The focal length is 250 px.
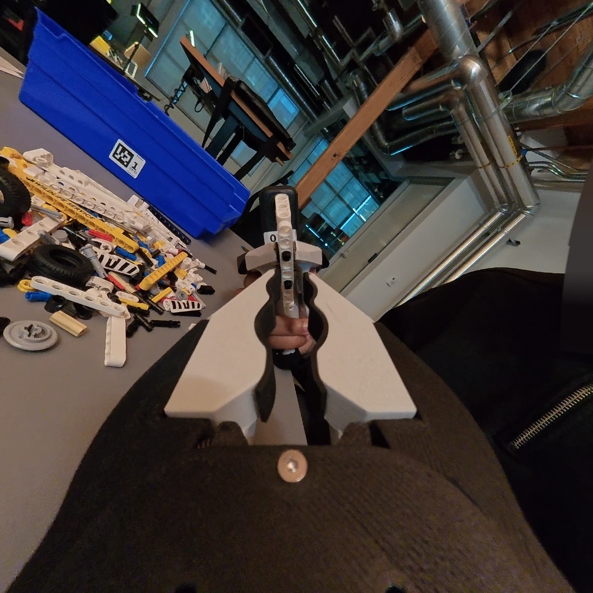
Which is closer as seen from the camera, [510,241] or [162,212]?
[162,212]

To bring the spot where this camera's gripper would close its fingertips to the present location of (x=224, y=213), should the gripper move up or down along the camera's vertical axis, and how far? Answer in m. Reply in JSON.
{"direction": "up", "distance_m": 0.111}

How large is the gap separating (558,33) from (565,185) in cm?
122.2

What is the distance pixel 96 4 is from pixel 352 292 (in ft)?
10.155

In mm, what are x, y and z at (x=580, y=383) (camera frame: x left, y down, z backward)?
(-240, 73, -210)

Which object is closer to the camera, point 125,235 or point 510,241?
point 125,235

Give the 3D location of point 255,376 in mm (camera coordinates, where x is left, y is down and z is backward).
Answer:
(12, 23, -73)

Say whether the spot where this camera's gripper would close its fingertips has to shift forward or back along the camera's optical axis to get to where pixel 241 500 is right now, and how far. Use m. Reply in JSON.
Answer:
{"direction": "back", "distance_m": 0.107}

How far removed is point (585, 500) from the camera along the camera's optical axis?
0.171 m

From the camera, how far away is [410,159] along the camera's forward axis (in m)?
3.960

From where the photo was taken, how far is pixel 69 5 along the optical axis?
4.614 feet

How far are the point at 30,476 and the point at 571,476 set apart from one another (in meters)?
0.318

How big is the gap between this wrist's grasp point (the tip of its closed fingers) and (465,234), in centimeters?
360.1

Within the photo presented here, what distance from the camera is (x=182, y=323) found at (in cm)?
21.6

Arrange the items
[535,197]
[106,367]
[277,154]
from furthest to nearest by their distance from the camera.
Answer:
[535,197] → [277,154] → [106,367]

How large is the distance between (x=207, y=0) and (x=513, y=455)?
7378mm

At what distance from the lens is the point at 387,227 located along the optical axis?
143.07 inches

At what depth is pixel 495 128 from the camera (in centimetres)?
211.1

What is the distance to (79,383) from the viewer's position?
0.410 feet

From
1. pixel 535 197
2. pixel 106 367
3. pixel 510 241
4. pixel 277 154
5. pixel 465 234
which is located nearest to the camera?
pixel 106 367

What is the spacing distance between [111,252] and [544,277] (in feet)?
1.509

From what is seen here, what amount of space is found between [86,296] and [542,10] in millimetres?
3675

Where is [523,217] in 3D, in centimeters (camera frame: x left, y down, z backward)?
(-227.7, -79.5, -249.7)

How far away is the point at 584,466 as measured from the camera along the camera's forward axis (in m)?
0.180

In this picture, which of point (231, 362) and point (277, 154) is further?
point (277, 154)

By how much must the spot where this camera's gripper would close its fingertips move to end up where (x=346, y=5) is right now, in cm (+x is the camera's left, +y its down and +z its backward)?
(-61.1, -352.7, -287.7)

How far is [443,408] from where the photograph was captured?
0.214 ft
